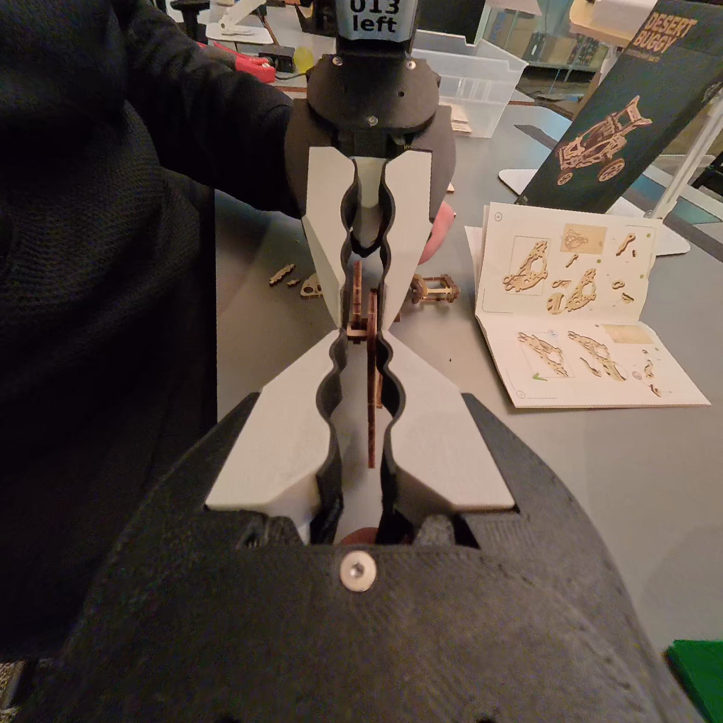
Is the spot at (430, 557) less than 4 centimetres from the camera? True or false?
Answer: False.
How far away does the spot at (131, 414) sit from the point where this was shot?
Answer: About 19.4 centimetres.
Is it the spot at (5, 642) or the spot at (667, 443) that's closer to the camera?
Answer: The spot at (5, 642).
